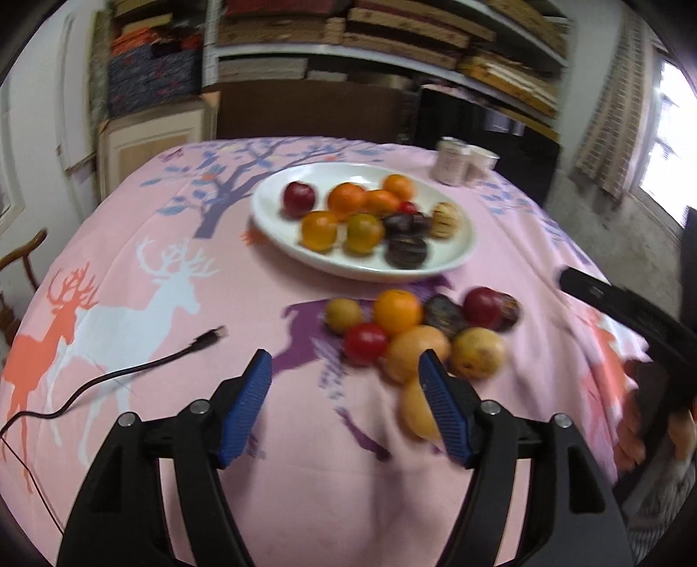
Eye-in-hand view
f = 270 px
> Can you tell whether the red plum is broader than 90 mm? Answer yes or no.
No.
> Estimate the distance from the camera to the red plum. Measure in mm.
271 mm.
> 61 mm of clearance, enough for the red tomato? Answer yes or no.
Yes.
